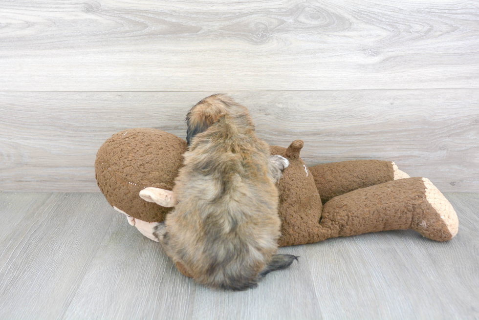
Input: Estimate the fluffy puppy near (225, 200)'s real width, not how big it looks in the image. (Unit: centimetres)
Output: 13.1 centimetres
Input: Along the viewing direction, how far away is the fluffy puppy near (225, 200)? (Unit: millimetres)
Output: 489 millimetres
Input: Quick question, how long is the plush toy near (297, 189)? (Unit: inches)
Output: 21.3 inches
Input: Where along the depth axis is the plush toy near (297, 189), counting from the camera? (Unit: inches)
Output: 23.4 inches
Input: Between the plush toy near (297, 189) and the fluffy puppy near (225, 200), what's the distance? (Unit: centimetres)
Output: 15.0 centimetres
